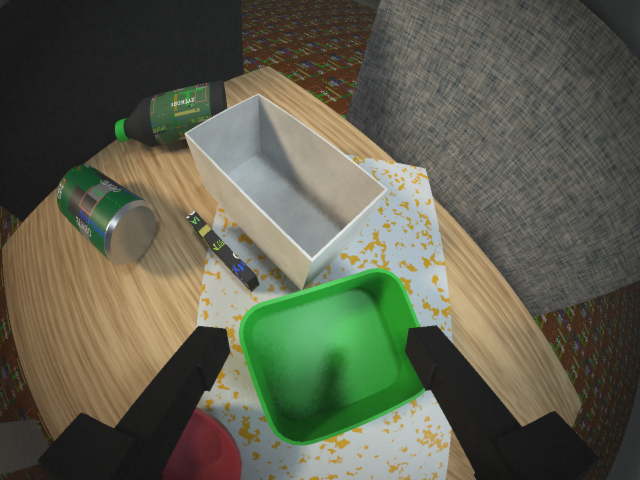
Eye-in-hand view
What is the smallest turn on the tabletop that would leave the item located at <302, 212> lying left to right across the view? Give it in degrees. 44
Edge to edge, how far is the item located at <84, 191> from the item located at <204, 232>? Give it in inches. 1.5
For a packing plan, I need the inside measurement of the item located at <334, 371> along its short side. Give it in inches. 3.9
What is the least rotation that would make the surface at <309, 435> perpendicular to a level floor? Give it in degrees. 1
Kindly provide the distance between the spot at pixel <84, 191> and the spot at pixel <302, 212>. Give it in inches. 8.8
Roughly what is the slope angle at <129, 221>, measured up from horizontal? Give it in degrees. 90
